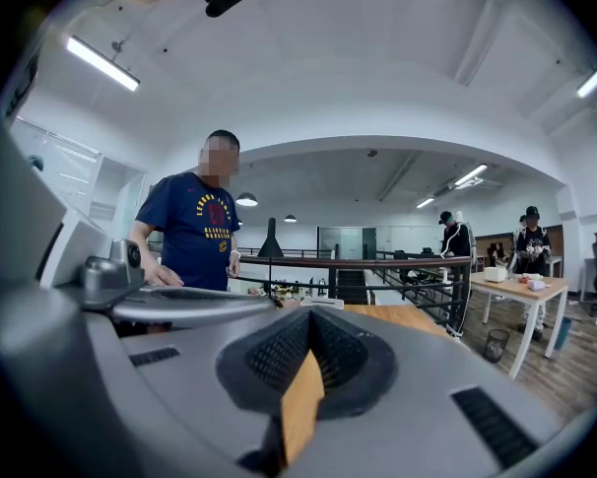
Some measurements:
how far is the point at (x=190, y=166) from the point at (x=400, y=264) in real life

That's roughly 2.78 m.

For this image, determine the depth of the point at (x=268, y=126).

Close to 1.42 m.

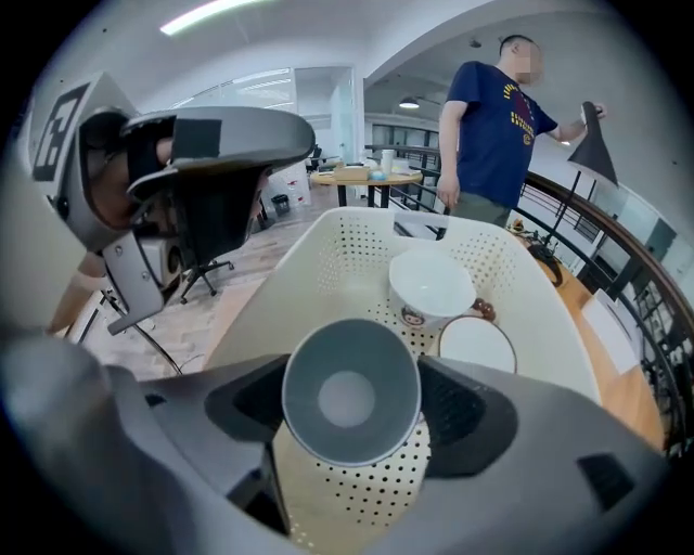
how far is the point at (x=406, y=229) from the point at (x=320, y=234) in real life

That's roughly 1.71 m.

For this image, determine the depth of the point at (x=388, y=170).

Close to 1.09 m.

